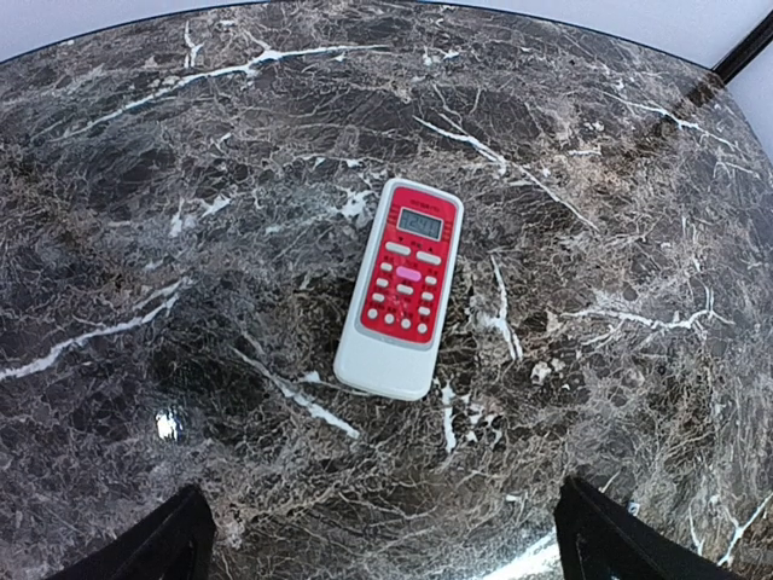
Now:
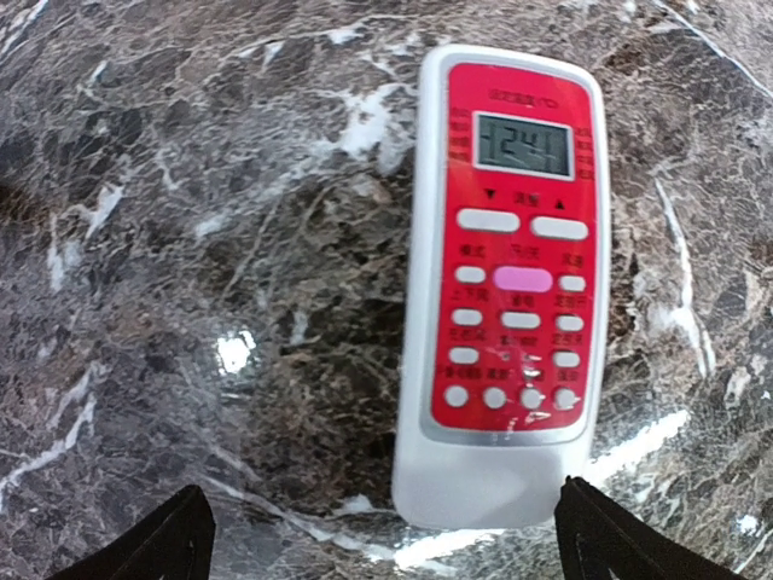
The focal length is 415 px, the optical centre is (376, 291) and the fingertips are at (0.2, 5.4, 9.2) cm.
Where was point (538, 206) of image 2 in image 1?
[420, 247]
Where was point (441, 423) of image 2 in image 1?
[363, 325]
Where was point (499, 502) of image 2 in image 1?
[386, 370]
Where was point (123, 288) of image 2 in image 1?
[218, 245]
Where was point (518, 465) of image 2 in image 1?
[397, 354]
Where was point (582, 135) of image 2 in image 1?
[448, 224]
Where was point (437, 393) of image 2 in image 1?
[364, 311]
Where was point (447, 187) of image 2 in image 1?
[383, 233]
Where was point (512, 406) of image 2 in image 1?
[396, 325]
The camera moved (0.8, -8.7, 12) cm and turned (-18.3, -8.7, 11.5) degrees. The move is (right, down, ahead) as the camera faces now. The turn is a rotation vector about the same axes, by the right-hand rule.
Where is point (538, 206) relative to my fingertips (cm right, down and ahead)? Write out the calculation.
Same point in image 1: (420, 247)
Lens distortion: small
Without the rotation = (420, 247) rotated by (18.3, 8.7, -11.5) degrees = (467, 84)
Shift in y = 84 - 206 = -122 px
Pixels from centre = 84 - 291 = -207 px
Depth = (focal length * move down - pixels from centre * move ahead) / shift = (415 * (-8.7) - (-207) * 12) / (-122) = (-3610.5 - (-2484)) / (-122) = -1126.5 / (-122) = 9.2 cm
Right of the camera ~ 3.9 cm
Down from the camera ~ -2.0 cm
Offset = (right, down, depth) - fingertips = (3.9, -2.0, 9.2) - (0.2, 5.4, 9.2) = (3.7, -7.4, 0.0) cm
Would closing now pinch that exact spot? no
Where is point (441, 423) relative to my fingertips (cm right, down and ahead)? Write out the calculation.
Same point in image 1: (363, 325)
Lens distortion: small
Without the rotation = (363, 325) rotated by (18.3, 8.7, -11.5) degrees = (420, 186)
Shift in y = 186 - 423 = -237 px
Pixels from centre = 186 - 291 = -105 px
Depth = (focal length * move down - pixels from centre * move ahead) / shift = (415 * (-8.7) - (-105) * 12) / (-237) = (-3610.5 - (-1260)) / (-237) = -2350.5 / (-237) = 9.9 cm
Right of the camera ~ 1.6 cm
Down from the camera ~ 3.3 cm
Offset = (right, down, depth) - fingertips = (1.6, 3.3, 9.9) - (0.2, 5.4, 9.2) = (1.4, -2.1, 0.7) cm
Would closing now pinch that exact spot? maybe
